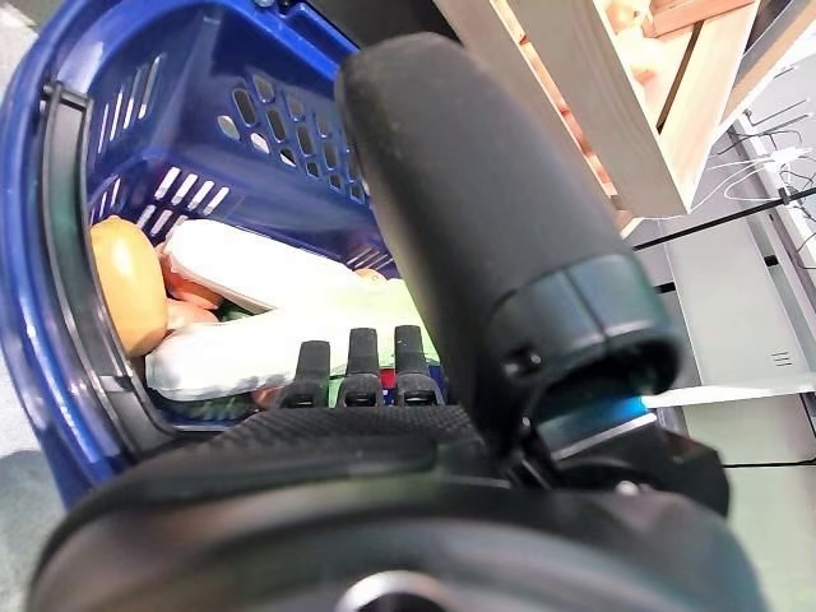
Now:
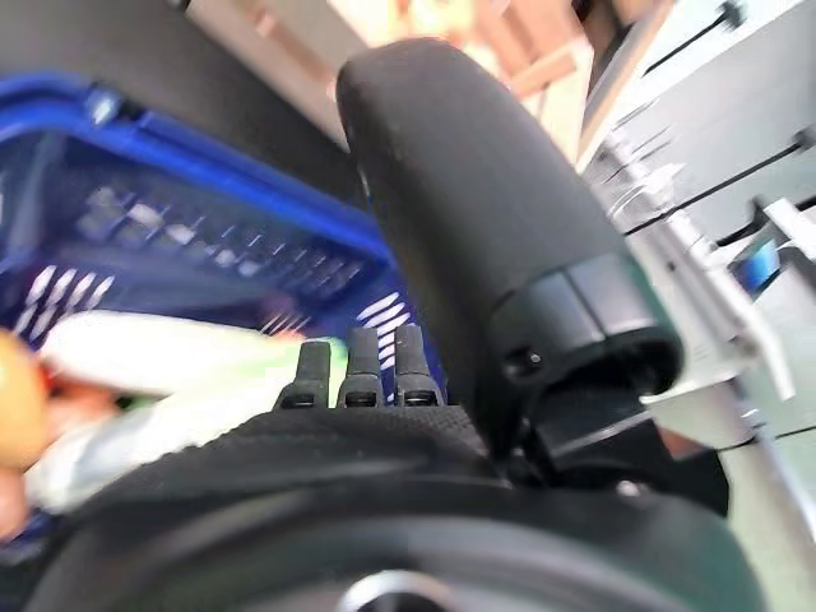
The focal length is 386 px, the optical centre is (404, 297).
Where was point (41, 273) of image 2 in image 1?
[168, 172]
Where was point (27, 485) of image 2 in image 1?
[146, 367]
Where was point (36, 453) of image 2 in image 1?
[156, 339]
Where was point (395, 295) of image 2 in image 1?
hidden
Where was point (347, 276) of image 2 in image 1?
hidden
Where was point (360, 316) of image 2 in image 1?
hidden
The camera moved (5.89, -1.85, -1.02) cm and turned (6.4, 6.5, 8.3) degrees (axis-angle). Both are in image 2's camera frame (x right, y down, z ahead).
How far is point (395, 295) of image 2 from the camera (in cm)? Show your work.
Match in image 1: hidden, so can't triangulate
Depth by eye ≈ 49.4 cm
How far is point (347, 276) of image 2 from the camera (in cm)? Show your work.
Match in image 1: hidden, so can't triangulate
Depth by eye ≈ 51.1 cm
